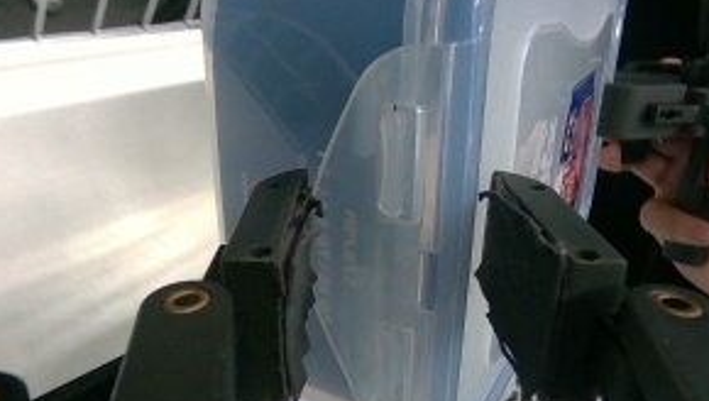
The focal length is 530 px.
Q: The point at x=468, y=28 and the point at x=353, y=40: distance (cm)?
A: 3 cm
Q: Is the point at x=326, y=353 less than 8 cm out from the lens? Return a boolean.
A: false
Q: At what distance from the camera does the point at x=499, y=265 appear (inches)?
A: 4 in
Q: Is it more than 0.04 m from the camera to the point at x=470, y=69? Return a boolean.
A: true
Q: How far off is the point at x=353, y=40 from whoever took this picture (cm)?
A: 12 cm
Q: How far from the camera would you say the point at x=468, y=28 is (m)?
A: 0.09 m
